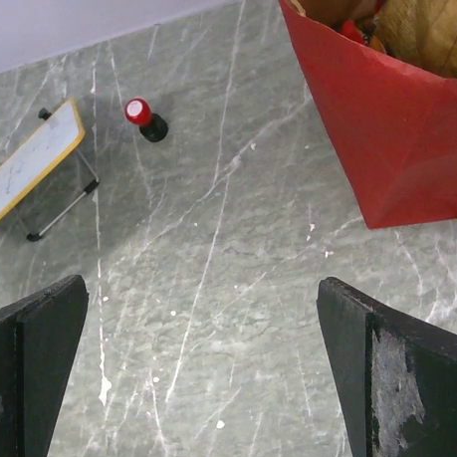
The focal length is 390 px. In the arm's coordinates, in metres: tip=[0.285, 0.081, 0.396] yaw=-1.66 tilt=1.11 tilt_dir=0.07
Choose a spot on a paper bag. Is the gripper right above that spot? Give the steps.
Paper bag: pixel (424, 141)
Spot straight below the gripper: (298, 306)
Gap right in the image ~ 0.122 m
Gap up in the image ~ 0.125 m
Image right, in the arm's axes = (cos(yaw), sin(yaw)) = (cos(-1.66), sin(-1.66)) = (-0.089, -0.996)
Image up, in the arm's axes = (-sin(yaw), cos(yaw)) = (0.996, -0.089)
Move = gap right * image right + gap up * image up = 0.122 * (-0.089, -0.996) + 0.125 * (0.996, -0.089) = (0.114, -0.133) m
Goal = tip + move = (0.285, 0.081) + (0.114, -0.133) = (0.399, -0.052) m
Length of the move = sqrt(0.114**2 + (-0.133)**2) = 0.175 m
Lined up (within 0.02 m)? 0.175 >= 0.02, so no
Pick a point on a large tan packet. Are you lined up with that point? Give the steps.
Large tan packet: pixel (455, 39)
Spot straight below the gripper: (298, 306)
Gap right in the image ~ 0.155 m
Gap up in the image ~ 0.217 m
Image right, in the arm's axes = (cos(yaw), sin(yaw)) = (cos(-1.66), sin(-1.66)) = (-0.089, -0.996)
Image up, in the arm's axes = (-sin(yaw), cos(yaw)) = (0.996, -0.089)
Move = gap right * image right + gap up * image up = 0.155 * (-0.089, -0.996) + 0.217 * (0.996, -0.089) = (0.202, -0.174) m
Goal = tip + move = (0.285, 0.081) + (0.202, -0.174) = (0.487, -0.093) m
Length of the move = sqrt(0.202**2 + (-0.174)**2) = 0.267 m
Lined up (within 0.02 m)? 0.267 >= 0.02, so no
